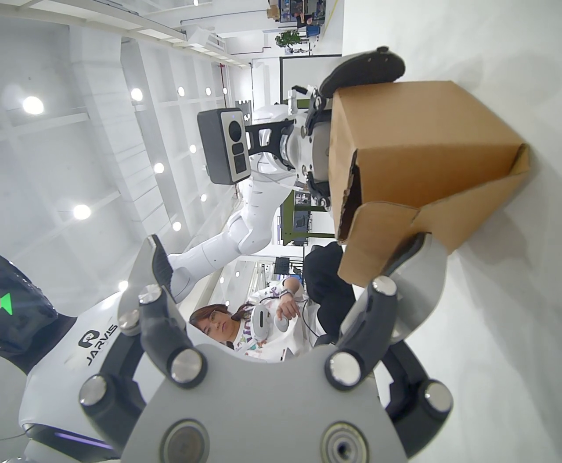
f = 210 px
Can you tell how far the carton located at column 417, row 144 is from the camera? Tell me briefly.
Answer:
Approximately 0.09 meters.
Where along the depth axis is the spot at column 104, row 208, counting from the camera? Tell me briefly.
Answer:
About 3.90 meters from the camera.
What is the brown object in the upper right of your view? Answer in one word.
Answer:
Box
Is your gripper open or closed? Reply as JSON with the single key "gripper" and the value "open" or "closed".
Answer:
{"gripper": "open"}
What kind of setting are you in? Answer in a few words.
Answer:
A bright indoor robotics workspace
